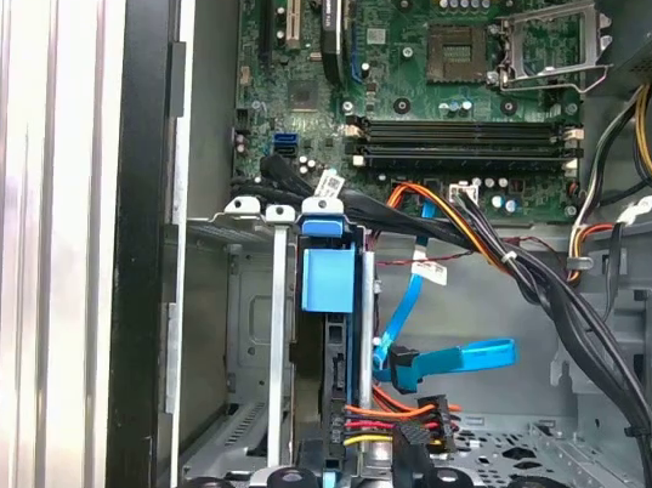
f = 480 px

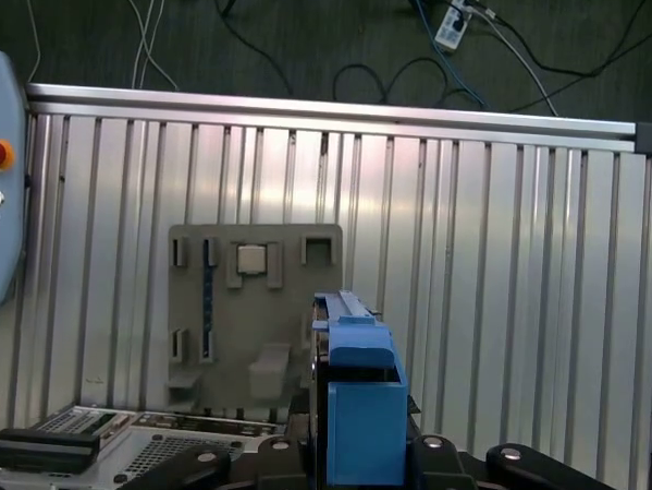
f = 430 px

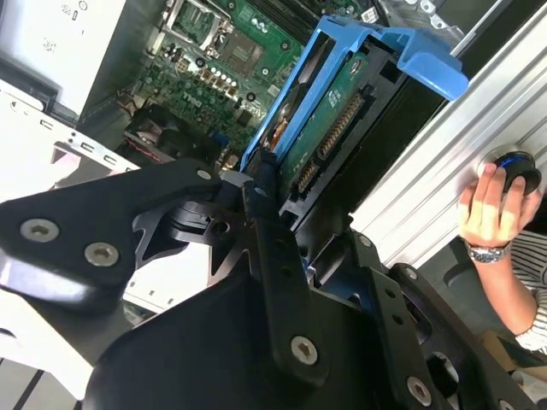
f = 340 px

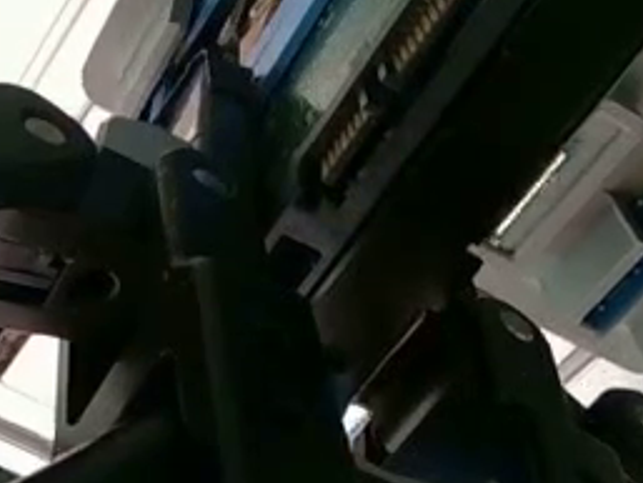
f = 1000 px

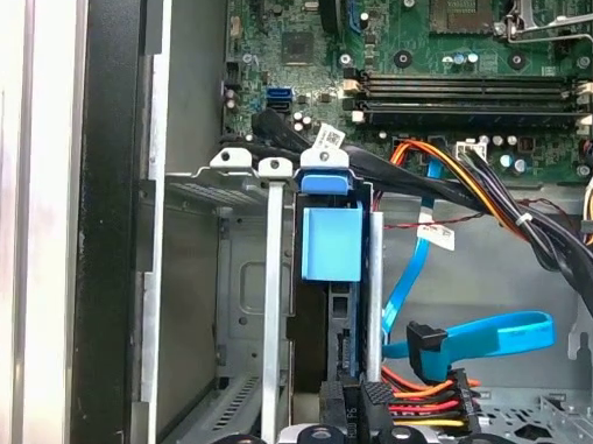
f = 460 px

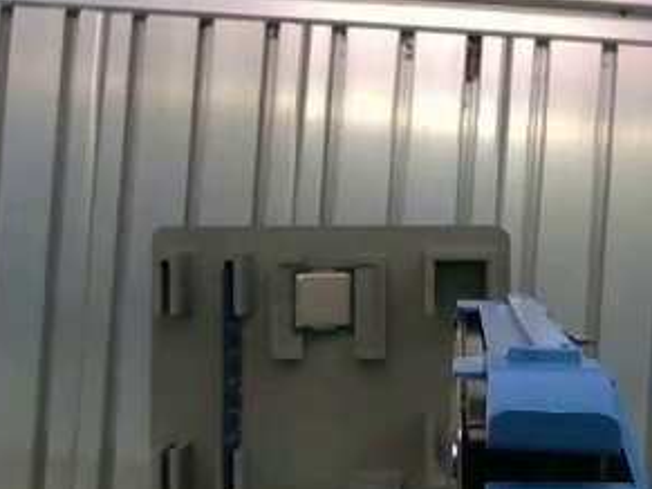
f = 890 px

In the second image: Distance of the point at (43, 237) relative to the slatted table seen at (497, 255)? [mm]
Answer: 557 mm
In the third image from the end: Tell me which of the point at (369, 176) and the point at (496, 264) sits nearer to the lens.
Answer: the point at (369, 176)
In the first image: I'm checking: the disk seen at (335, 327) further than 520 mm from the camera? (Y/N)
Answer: N
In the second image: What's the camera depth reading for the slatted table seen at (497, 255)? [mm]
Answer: 526 mm
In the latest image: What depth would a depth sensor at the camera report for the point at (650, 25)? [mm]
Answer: 497 mm
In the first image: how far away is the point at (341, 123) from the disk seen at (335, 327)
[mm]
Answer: 188 mm
